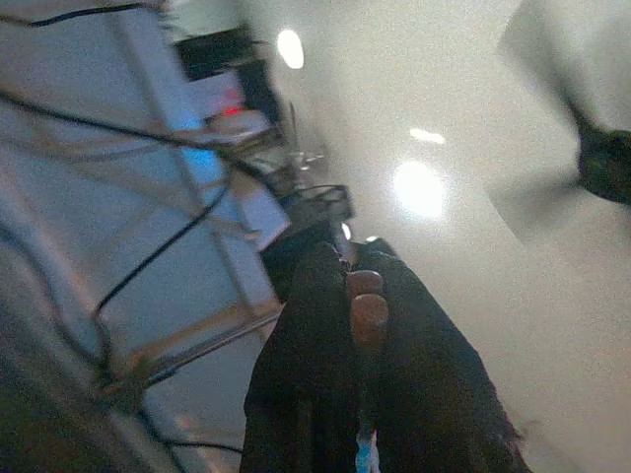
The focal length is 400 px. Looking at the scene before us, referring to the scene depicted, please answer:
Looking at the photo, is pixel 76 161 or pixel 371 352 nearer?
pixel 371 352

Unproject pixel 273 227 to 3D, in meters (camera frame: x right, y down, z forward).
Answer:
(-0.055, -0.013, 0.483)

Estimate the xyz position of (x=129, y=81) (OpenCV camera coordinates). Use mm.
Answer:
(-179, -149, 375)

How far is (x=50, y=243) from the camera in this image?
1.381 ft

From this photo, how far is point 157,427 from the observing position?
0.555 m

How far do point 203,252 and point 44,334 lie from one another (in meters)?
0.177

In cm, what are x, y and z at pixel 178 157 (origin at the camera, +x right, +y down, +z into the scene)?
(-14.7, -8.5, 41.9)

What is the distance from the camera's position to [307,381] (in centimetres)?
6.0

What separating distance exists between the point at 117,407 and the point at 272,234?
0.865 feet

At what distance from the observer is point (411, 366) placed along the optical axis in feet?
0.207

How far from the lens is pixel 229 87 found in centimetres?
46.1

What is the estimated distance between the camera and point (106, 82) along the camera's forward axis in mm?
368

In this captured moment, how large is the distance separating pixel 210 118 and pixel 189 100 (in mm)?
37

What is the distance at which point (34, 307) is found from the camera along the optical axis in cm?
40.4

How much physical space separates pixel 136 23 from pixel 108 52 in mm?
37

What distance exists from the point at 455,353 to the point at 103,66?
40.9 cm

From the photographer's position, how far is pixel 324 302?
2.87 inches

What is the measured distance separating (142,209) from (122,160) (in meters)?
0.056

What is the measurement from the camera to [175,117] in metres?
0.400

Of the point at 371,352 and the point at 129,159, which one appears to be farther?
the point at 129,159
